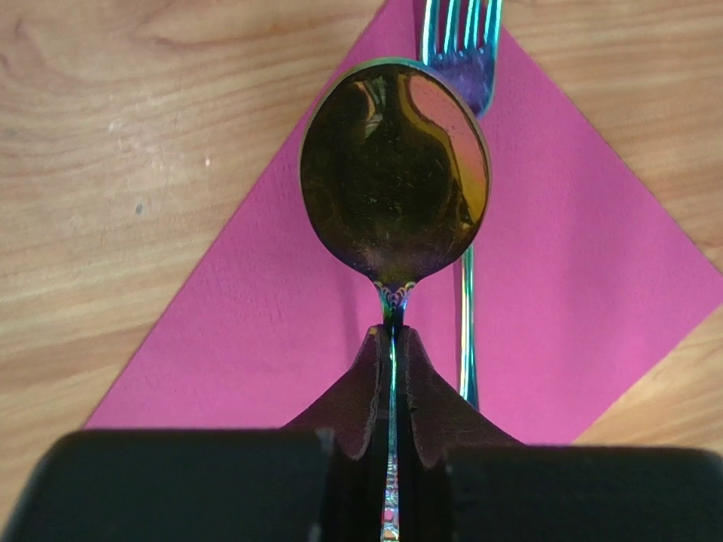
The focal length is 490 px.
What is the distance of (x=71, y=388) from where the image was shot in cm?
17.8

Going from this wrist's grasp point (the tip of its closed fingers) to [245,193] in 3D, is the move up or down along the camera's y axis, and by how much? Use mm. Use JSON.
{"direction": "up", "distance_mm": 44}

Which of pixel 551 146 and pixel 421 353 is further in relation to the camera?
pixel 551 146

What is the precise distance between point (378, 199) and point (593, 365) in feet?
0.540

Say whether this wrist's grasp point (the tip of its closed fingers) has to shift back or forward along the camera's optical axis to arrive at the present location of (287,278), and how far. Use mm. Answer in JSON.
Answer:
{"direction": "forward", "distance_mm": 22}

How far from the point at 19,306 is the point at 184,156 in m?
0.072

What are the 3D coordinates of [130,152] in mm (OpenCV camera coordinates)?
(-65, -33, 142)

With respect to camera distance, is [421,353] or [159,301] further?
[159,301]

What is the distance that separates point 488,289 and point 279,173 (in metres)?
0.091

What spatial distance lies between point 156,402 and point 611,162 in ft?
0.618

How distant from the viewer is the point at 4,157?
0.453ft

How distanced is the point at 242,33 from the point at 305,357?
0.112 m

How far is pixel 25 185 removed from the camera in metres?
0.142

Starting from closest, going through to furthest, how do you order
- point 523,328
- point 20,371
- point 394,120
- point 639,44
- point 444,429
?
point 444,429
point 394,120
point 639,44
point 20,371
point 523,328

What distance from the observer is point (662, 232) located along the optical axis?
0.620 feet

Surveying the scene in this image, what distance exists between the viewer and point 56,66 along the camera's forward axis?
0.129 meters

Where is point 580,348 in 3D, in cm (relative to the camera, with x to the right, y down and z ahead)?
(9.9, 3.5, 21.4)

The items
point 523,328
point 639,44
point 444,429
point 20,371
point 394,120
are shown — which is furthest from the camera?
point 523,328

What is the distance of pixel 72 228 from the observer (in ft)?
0.492

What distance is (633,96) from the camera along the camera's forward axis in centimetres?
15.9

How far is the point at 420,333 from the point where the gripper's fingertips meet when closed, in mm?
46

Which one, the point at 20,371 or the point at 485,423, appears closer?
the point at 485,423

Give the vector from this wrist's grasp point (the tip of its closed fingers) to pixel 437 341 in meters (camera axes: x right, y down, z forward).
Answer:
(0.021, 0.008, 0.048)

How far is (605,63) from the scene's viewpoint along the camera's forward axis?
0.152 meters

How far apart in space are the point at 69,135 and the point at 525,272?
15.6 cm

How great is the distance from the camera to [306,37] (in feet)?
0.443

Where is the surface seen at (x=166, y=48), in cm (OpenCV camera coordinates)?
(-5.1, -5.8, 13.1)
